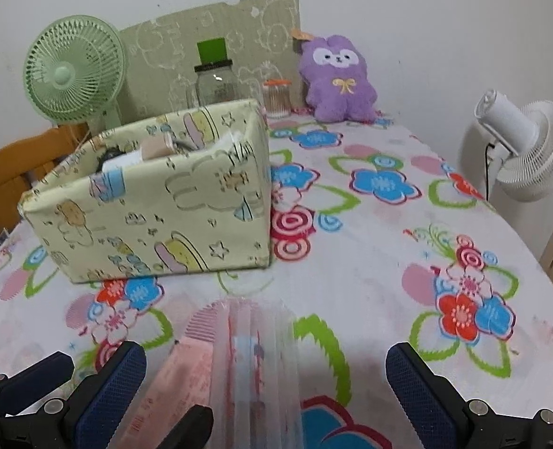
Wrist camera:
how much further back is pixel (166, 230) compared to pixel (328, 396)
5.9 cm

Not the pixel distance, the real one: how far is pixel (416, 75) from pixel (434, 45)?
10.4 cm

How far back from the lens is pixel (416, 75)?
59.0 cm

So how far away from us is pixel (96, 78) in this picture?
38.0 cm

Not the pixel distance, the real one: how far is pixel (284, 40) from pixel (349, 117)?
24.2 cm

